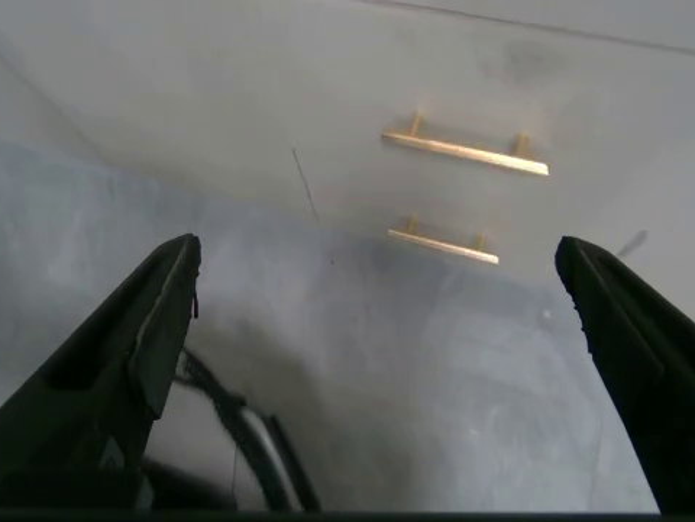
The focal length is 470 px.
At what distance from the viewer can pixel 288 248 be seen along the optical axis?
2.759 feet

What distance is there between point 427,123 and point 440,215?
18.3 cm

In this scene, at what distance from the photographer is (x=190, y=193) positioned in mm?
906

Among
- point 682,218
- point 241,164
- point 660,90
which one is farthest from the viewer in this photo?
point 241,164

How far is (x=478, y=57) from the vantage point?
364 millimetres

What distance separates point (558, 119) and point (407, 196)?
23.5cm

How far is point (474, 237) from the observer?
2.129ft

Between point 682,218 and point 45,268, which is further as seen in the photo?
point 45,268

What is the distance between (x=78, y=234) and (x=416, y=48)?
2.625 feet

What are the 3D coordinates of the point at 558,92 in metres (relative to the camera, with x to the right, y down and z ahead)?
(0.166, -0.133, 0.371)

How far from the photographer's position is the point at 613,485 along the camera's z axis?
65.8 cm

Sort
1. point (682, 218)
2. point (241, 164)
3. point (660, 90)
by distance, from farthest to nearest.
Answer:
1. point (241, 164)
2. point (682, 218)
3. point (660, 90)

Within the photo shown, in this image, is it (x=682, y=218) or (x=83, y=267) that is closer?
(x=682, y=218)

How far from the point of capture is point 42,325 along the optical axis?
866 mm

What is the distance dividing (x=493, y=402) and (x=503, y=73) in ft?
1.66

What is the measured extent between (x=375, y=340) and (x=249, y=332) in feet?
0.70

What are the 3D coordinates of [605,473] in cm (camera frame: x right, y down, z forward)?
(36.4, 29.9, 66.4)

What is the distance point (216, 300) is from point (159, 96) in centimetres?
36.7

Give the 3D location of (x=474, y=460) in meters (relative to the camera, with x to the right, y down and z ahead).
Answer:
(0.185, 0.291, 0.691)

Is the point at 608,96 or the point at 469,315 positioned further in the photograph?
the point at 469,315

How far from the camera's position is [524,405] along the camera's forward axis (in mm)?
707

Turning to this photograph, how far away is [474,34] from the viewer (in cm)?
34.6

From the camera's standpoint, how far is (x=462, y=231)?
0.64 m
